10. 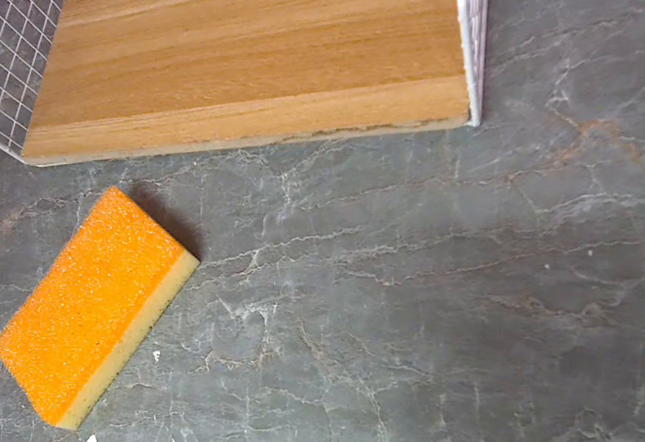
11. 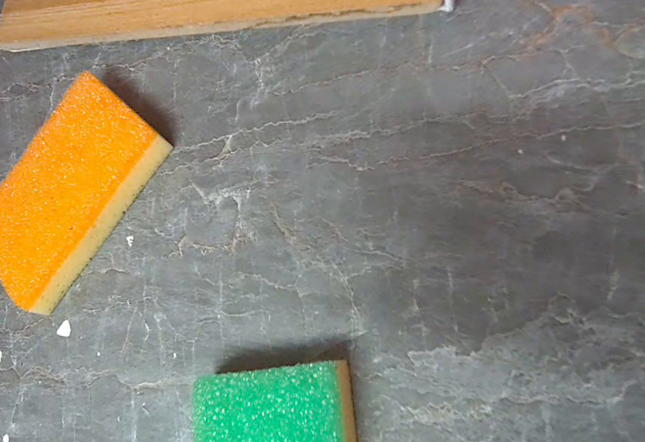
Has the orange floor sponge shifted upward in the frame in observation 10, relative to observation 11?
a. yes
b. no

b. no

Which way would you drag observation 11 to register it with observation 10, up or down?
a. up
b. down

b. down

